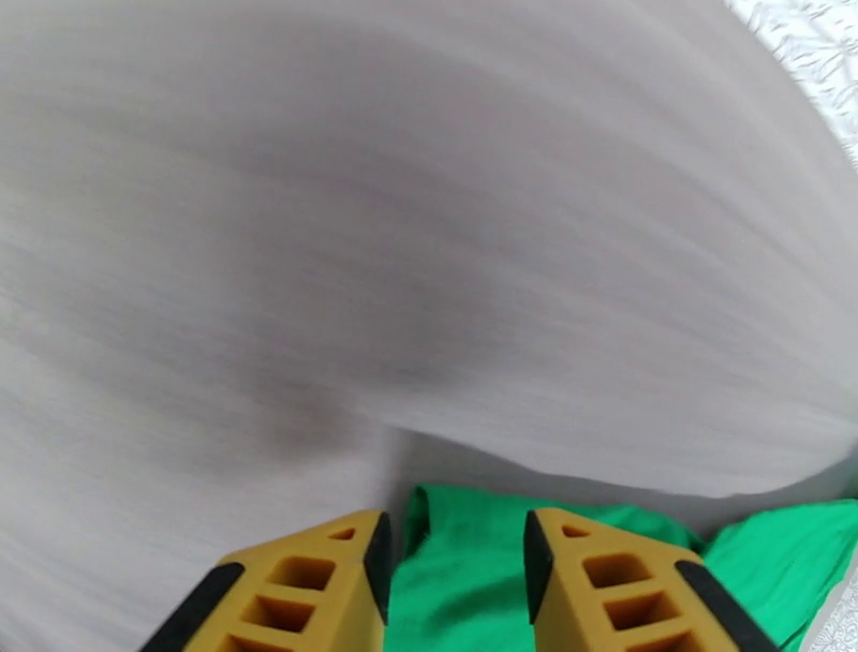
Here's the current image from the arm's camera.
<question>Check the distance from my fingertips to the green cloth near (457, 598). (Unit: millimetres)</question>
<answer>52 millimetres</answer>
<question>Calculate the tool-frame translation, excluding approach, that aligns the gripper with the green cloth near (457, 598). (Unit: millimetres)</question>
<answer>right 2 millimetres, down 51 millimetres</answer>
